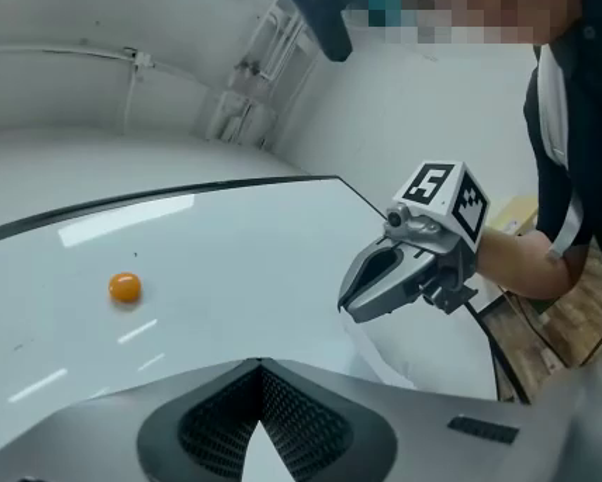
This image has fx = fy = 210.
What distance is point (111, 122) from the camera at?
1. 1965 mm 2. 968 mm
2. 968 mm
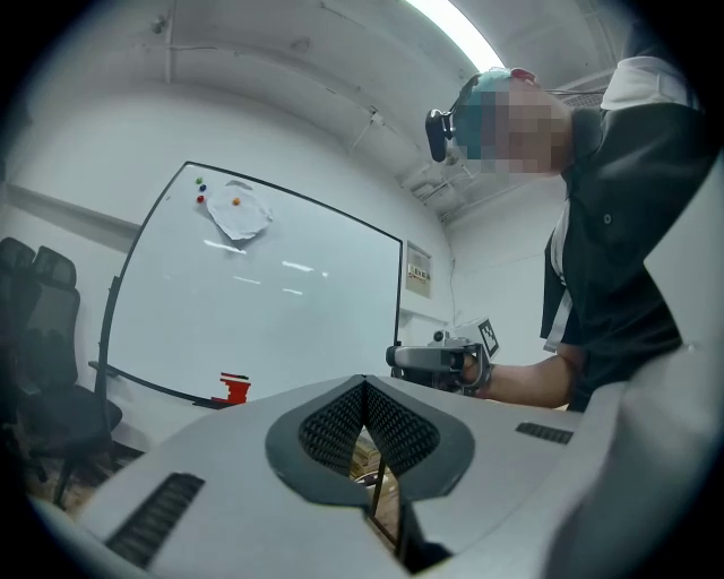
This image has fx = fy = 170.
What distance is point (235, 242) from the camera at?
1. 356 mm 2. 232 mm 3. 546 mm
3. 546 mm
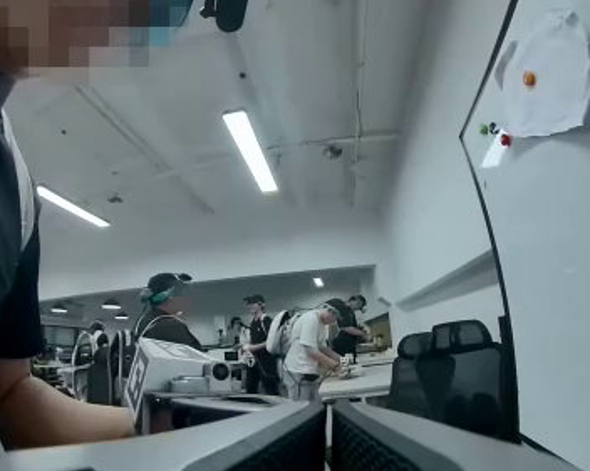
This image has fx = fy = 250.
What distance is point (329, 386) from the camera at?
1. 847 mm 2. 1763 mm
2. 1763 mm
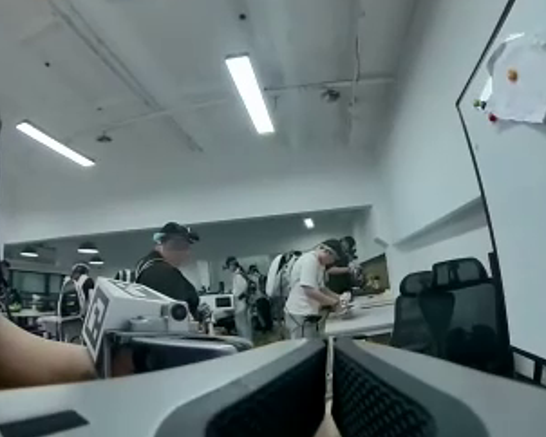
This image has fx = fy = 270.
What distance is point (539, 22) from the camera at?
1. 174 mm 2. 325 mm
2. 325 mm
